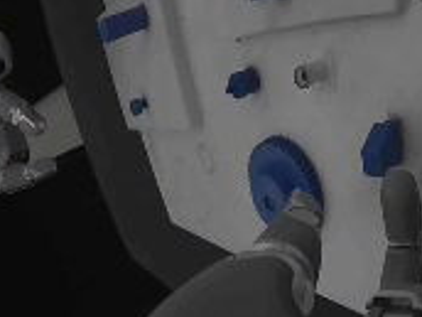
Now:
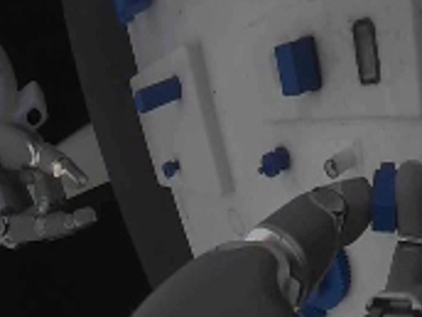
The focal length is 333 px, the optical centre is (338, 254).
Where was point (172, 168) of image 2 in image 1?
[140, 105]
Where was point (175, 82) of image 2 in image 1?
[142, 10]
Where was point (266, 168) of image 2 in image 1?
[233, 88]
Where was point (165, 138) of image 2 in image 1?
[132, 73]
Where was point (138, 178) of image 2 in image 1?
[110, 132]
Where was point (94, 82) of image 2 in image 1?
[63, 32]
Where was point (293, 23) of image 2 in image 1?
out of view
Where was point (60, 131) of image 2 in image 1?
[32, 94]
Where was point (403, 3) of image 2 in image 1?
out of view
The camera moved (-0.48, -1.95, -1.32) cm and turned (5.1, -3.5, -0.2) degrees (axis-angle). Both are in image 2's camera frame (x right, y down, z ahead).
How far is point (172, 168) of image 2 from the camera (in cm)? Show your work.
Same point in image 1: (140, 105)
Lens distortion: too large to triangulate
Depth ~ 29.9 cm
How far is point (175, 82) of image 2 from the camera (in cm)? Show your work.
Same point in image 1: (142, 10)
Lens distortion: too large to triangulate
Depth ~ 24.1 cm
